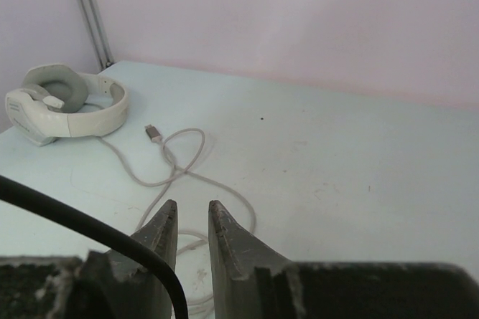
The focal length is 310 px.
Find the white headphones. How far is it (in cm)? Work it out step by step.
Position in the image: (44, 104)
Endpoints: (7, 111), (127, 91)
Span in pixels = √((127 - 7)² + (111 - 91)²) = 122 px
Actual span ≈ 20.4 cm
Depth = focal length · actual span / span in pixels = 310 · 20.4 / 122 = 51.8 cm
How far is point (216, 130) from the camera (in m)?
0.52
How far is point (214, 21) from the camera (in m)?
0.62
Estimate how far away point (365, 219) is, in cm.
34.9
